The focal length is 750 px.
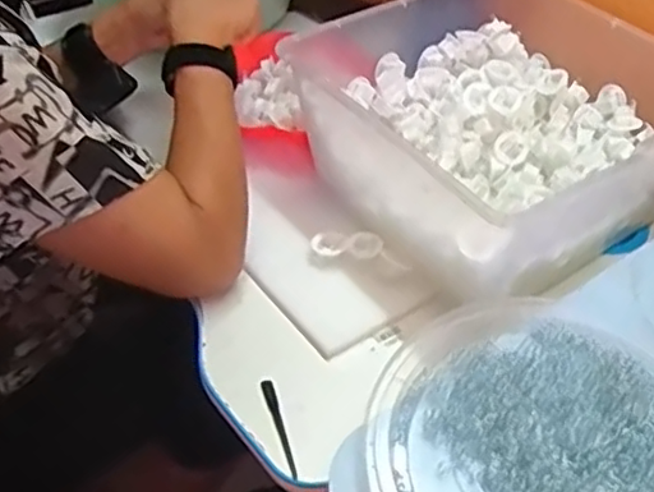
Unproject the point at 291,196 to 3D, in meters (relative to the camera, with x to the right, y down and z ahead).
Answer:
(-0.034, -0.050, 0.771)

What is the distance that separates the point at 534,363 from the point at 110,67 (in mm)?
544

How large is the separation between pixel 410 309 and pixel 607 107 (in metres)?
0.291

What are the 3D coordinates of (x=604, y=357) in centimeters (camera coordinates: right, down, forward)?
(19.3, 7.7, 50.3)

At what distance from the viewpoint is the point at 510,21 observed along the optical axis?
785 mm

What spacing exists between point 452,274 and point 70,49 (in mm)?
502

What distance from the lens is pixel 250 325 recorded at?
0.641 meters

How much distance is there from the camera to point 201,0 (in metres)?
0.690

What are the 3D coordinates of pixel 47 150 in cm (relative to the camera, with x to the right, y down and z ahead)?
(-18.8, -6.5, 53.1)

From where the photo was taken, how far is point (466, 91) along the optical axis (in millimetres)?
760

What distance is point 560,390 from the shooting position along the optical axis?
482mm

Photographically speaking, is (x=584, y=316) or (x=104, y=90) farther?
(x=104, y=90)

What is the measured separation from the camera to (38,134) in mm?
523

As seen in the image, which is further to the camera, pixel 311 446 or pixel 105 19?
pixel 105 19

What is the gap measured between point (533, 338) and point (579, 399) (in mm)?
58

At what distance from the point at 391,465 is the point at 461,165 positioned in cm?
37.0

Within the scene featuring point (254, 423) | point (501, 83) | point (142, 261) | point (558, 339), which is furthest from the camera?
point (501, 83)

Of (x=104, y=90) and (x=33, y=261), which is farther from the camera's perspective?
(x=104, y=90)

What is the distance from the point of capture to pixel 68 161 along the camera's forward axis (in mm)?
540

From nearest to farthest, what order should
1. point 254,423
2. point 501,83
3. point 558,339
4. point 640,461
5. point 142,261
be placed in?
point 640,461 < point 558,339 < point 254,423 < point 142,261 < point 501,83

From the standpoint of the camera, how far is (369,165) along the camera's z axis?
66.5 centimetres

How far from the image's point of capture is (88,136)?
0.553 metres

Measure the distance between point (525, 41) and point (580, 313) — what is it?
367mm
